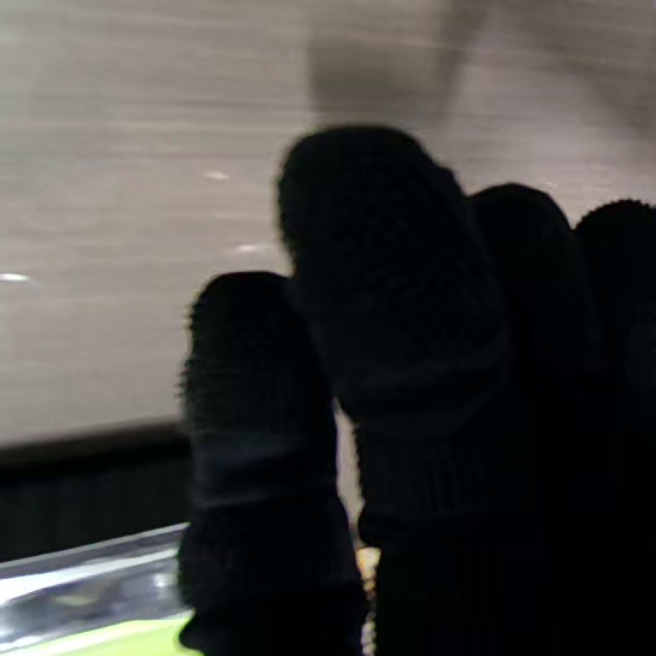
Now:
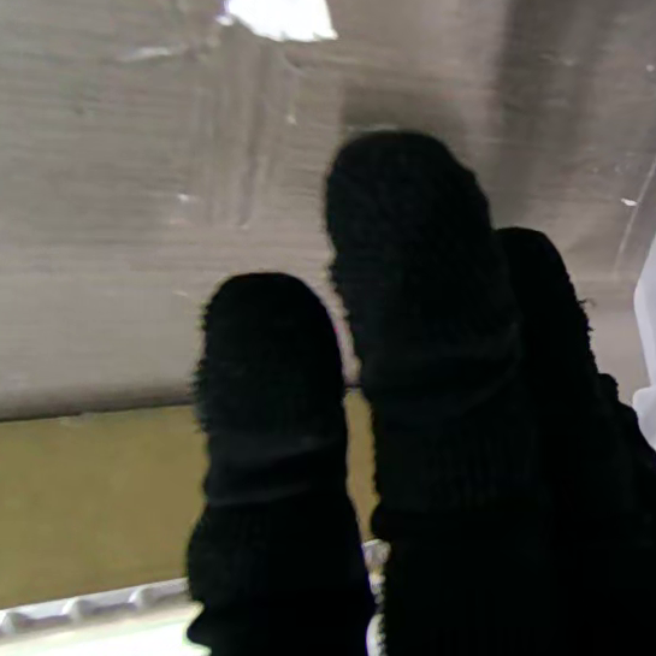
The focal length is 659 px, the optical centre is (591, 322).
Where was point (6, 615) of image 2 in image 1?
hidden
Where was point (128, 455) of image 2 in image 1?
hidden
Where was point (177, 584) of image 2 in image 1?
hidden
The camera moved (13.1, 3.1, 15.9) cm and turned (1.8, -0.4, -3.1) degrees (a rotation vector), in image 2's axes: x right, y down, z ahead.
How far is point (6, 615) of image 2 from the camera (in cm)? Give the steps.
In image 1: hidden, so can't triangulate
Depth ≈ 14.7 cm
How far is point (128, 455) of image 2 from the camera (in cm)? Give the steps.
In image 1: hidden, so can't triangulate
Depth ≈ 17.6 cm
